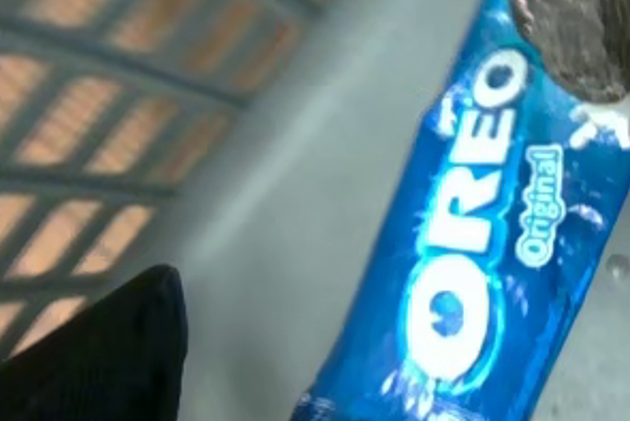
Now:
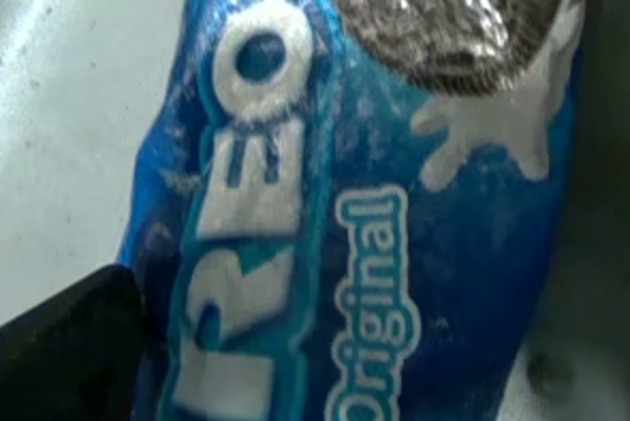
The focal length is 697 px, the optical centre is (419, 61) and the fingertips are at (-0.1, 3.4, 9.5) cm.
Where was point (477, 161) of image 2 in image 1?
[599, 136]
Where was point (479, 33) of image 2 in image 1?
[610, 78]
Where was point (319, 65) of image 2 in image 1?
[528, 84]
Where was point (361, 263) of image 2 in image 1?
[538, 180]
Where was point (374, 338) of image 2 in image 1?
[542, 215]
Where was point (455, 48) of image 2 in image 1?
[597, 82]
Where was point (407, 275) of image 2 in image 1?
[560, 186]
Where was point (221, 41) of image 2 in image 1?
[480, 68]
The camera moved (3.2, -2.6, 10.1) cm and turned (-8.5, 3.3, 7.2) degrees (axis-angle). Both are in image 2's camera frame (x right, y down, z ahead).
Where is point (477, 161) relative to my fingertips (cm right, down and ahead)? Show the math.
Same point in image 1: (599, 136)
Lens distortion: small
Without the rotation = (599, 136) rotated by (8.5, -3.3, -7.2) degrees = (558, 12)
Shift in y = 12 - 161 = -149 px
Pixels from centre = 12 - 61 = -49 px
Depth = (focal length × move down - pixels from centre × move ahead) / shift = (697 × (-2.6) - (-49) × 10.1) / (-149) = (-1812.2 - (-494.9)) / (-149) = -1317.3 / (-149) = 8.8 cm
Right of the camera = (x - centre x) × depth / focal length = (477 - 419) × 8.8 / 697 = 0.7 cm
Down from the camera = (y - centre y) × depth / focal length = (161 - 61) × 8.8 / 697 = 1.3 cm
From the fingertips = (right, down, depth) - fingertips = (0.7, 1.3, 8.8) - (-0.1, 3.4, 9.5) = (0.8, -2.1, -0.7) cm
Would the fingertips close on that exact spot? no
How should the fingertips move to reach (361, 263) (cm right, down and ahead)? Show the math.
Same point in image 1: (538, 180)
Lens distortion: small
Without the rotation = (538, 180) rotated by (8.5, -3.3, -7.2) degrees = (503, 62)
Shift in y = 62 - 263 = -201 px
Pixels from centre = 62 - 61 = 1 px
Depth = (focal length × move down - pixels from centre × move ahead) / shift = (697 × (-2.6) - 1 × 10.1) / (-201) = (-1812.2 - 10.1) / (-201) = -1822.3 / (-201) = 9.1 cm
Right of the camera = (x - centre x) × depth / focal length = (361 - 419) × 9.1 / 697 = -0.8 cm
Down from the camera = (y - centre y) × depth / focal length = (263 - 61) × 9.1 / 697 = 2.6 cm
From the fingertips = (right, down, depth) - fingertips = (-0.8, 2.6, 9.1) - (-0.1, 3.4, 9.5) = (-0.7, -0.8, -0.4) cm
Would the fingertips close on that exact spot? yes
